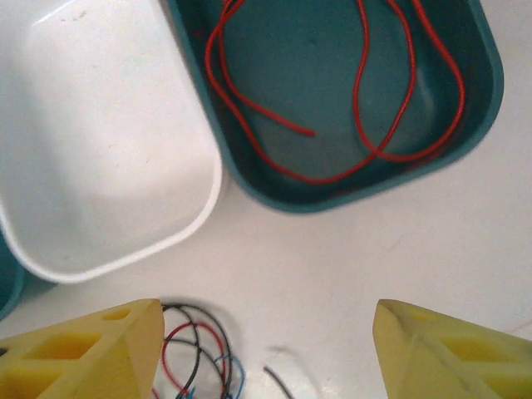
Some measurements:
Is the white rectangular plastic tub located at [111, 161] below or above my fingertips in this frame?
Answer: above
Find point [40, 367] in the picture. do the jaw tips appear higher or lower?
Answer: higher
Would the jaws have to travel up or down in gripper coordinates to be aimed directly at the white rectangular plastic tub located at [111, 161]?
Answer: down
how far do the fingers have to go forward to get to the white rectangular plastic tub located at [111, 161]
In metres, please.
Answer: 0.196
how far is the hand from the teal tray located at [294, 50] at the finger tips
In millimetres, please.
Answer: 221
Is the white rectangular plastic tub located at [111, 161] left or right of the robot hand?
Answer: left
